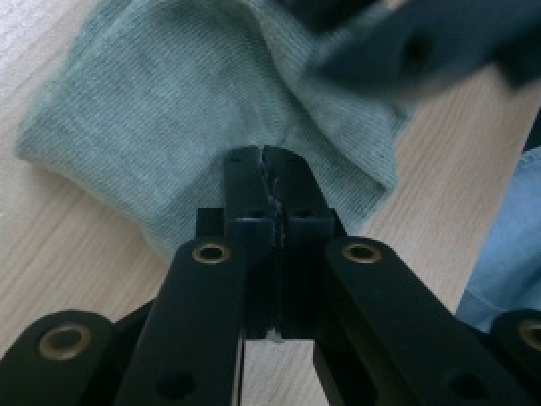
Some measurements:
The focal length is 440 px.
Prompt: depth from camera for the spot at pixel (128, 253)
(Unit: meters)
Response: Roughly 0.103 meters

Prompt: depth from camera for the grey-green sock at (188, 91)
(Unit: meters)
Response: Roughly 0.100 meters

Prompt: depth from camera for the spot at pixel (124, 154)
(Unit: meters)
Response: Roughly 0.091 meters

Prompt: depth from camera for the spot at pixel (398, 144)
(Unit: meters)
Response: Roughly 0.139 meters

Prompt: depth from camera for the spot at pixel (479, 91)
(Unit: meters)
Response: Roughly 0.155 meters

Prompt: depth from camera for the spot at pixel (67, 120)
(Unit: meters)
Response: Roughly 0.083 meters

